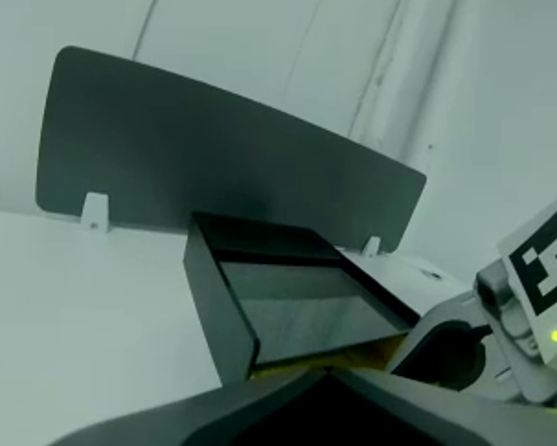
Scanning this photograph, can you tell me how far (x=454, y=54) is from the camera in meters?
0.630

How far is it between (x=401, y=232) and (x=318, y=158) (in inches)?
14.19

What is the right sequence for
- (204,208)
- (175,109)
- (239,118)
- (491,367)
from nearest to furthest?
1. (491,367)
2. (175,109)
3. (239,118)
4. (204,208)

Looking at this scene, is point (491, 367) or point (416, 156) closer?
point (491, 367)

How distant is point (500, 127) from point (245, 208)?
847 millimetres

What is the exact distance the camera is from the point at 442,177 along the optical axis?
0.875 meters

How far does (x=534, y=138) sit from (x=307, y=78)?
702 millimetres

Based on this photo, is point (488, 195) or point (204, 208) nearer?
point (204, 208)

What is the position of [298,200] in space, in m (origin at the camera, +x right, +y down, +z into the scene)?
(0.039, -0.044, 0.543)

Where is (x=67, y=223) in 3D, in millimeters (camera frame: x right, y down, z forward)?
(-335, -1, 399)

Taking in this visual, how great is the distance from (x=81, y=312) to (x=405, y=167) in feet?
2.190

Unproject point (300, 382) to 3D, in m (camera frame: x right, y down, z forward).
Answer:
(0.007, 0.058, 0.092)

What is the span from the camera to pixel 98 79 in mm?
334

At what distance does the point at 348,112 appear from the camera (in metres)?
0.653

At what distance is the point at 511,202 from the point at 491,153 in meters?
0.182

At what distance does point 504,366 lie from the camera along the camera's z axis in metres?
0.123

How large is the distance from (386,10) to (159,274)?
777 millimetres

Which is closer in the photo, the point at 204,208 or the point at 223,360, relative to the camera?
the point at 223,360

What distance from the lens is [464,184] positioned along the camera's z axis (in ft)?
2.621

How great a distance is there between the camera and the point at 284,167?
501 millimetres

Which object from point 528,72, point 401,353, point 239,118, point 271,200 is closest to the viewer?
point 401,353

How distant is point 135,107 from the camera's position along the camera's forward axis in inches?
14.54

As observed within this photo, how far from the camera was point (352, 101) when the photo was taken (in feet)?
2.118
